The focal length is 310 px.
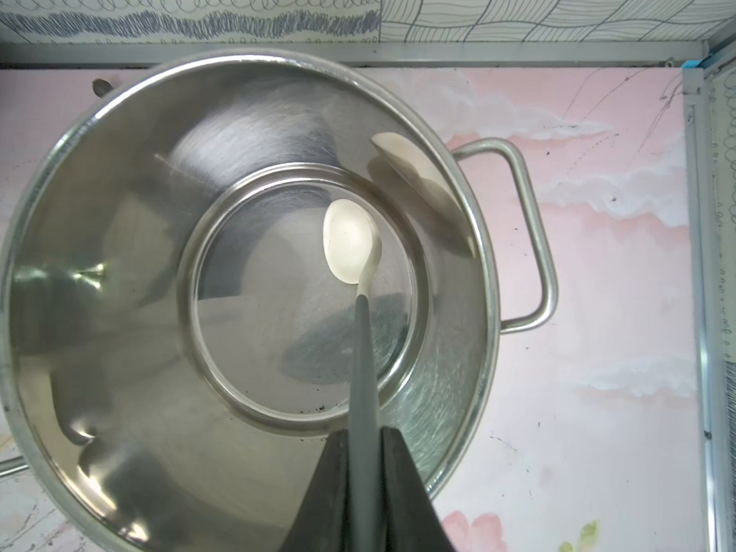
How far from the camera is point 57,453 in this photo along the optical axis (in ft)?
0.53

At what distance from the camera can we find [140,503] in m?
0.18

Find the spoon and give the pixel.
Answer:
(362, 330)

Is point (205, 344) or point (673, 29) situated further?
point (673, 29)

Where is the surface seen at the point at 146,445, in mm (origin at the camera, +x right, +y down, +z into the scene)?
(-149, 106, 206)

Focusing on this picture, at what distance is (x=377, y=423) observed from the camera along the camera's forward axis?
8.8cm

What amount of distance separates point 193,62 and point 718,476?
592 millimetres

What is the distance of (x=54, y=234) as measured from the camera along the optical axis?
0.17 metres

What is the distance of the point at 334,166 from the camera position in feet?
1.00

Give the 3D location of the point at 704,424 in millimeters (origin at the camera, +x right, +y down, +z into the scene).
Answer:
(353, 145, 334)

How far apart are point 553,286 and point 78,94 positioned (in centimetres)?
49.3

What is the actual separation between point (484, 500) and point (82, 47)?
65.4 centimetres

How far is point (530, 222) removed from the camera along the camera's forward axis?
15.9 centimetres

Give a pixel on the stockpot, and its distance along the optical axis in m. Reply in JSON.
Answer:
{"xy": [67, 296], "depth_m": 0.189}

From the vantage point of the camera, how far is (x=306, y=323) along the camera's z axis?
12.83 inches

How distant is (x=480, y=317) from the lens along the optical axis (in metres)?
0.17

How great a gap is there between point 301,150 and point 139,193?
0.427 ft

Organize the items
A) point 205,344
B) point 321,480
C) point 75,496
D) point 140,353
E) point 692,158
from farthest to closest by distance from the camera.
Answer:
point 692,158 > point 205,344 > point 140,353 > point 75,496 > point 321,480

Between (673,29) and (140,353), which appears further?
(673,29)
